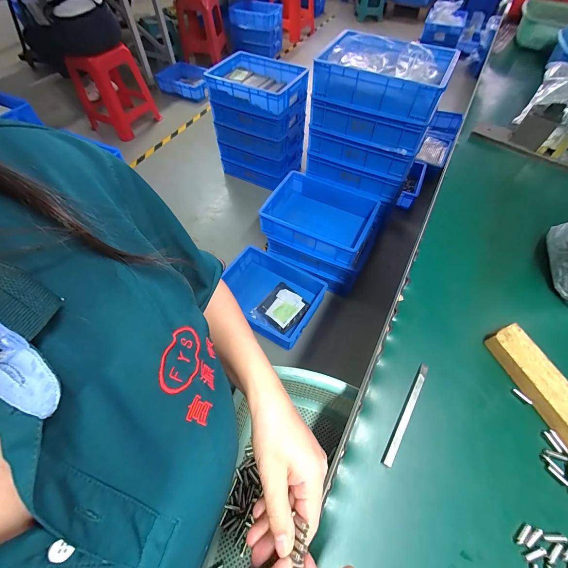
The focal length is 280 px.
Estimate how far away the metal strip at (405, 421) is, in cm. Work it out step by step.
Opposite edges: (425, 365), (385, 466)
Physical size ≈ 12.1 cm
Size in the image = √((425 − 385)² + (466 − 365)²) = 109 px
Distance = focal length × physical size / size in the image = 280 × 12.1 / 109 = 31.1 cm
